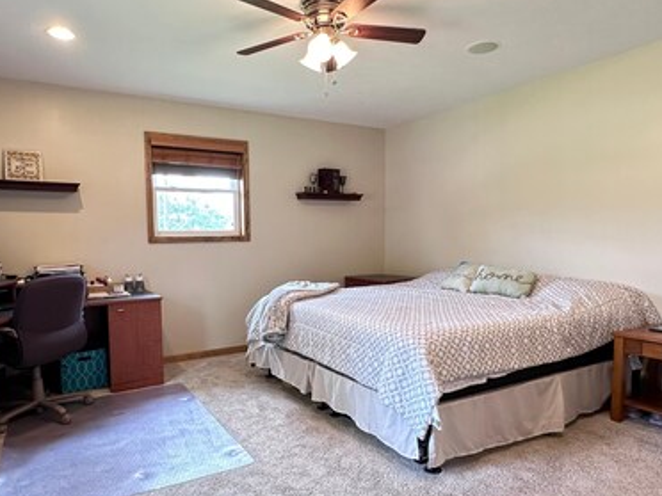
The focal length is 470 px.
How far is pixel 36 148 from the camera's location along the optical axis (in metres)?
3.66

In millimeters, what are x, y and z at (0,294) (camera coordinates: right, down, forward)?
(-2428, 341, 3268)

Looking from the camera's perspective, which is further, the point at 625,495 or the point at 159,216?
the point at 159,216

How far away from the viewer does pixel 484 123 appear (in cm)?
445

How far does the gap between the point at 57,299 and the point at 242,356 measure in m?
2.06

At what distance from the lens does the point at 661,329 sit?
305cm

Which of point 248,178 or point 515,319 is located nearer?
point 515,319

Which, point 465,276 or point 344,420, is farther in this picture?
point 465,276

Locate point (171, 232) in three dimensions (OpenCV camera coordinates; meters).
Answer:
(-1.52, -0.15, 4.37)

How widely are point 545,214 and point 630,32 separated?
4.51ft

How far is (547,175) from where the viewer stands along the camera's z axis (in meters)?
3.98

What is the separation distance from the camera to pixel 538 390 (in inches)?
108

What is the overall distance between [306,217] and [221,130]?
4.16 ft

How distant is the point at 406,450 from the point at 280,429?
846 mm

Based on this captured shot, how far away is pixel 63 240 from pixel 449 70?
133 inches

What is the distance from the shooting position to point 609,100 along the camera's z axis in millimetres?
3576

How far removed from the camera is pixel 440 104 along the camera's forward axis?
4651 mm

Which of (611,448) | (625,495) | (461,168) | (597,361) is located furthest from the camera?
(461,168)

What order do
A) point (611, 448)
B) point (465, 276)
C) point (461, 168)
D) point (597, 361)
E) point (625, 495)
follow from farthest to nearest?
point (461, 168)
point (465, 276)
point (597, 361)
point (611, 448)
point (625, 495)

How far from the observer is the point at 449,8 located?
2.69m

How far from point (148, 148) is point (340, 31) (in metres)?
2.34

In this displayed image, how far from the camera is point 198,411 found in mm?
3080

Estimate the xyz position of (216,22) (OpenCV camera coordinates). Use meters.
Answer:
(-0.67, -1.30, 2.74)
